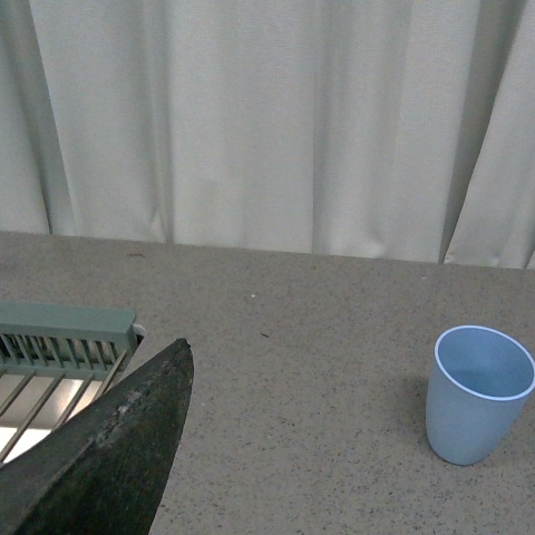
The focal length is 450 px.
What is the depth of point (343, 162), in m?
0.589
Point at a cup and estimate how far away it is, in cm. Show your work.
Pixel: (484, 373)
Endpoints: (436, 450), (503, 333)
Apparent size = √((503 - 436)² + (450 - 333)²) = 135 px
Physical size ≈ 11.6 cm
Distance = focal length · physical size / apparent size = 450 · 11.6 / 135 = 38.7 cm
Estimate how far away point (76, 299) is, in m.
0.547
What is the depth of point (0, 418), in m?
0.437
